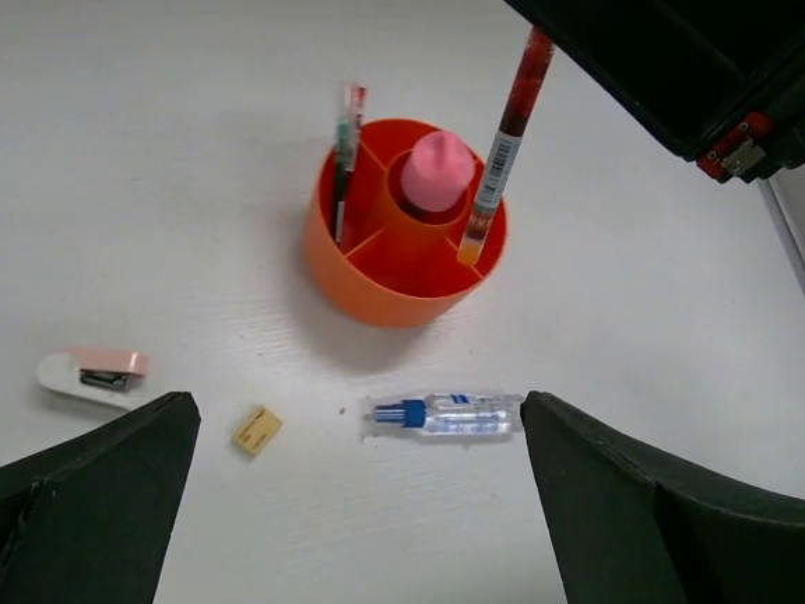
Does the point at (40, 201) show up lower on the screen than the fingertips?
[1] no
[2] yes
1

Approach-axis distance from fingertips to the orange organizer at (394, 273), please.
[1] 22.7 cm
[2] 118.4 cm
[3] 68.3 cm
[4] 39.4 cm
1

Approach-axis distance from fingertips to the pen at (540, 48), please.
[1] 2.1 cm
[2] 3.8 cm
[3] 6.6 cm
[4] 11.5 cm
4

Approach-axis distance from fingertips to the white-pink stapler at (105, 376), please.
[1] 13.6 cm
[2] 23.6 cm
1

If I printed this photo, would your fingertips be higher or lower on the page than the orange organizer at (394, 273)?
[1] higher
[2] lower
2

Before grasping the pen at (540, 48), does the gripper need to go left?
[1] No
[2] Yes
1

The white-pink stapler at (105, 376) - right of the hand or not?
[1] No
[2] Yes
1

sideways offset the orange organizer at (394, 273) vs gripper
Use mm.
Right by 17 mm

